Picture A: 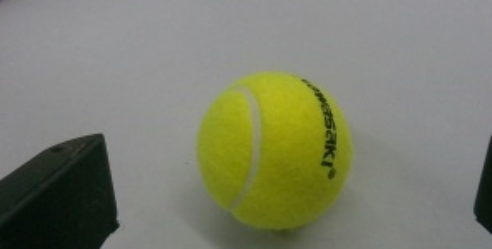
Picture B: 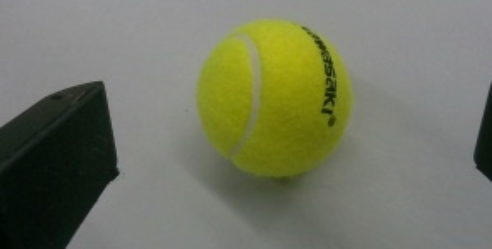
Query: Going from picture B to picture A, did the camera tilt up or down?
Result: up
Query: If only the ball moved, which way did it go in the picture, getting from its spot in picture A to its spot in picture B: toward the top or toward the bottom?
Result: toward the top
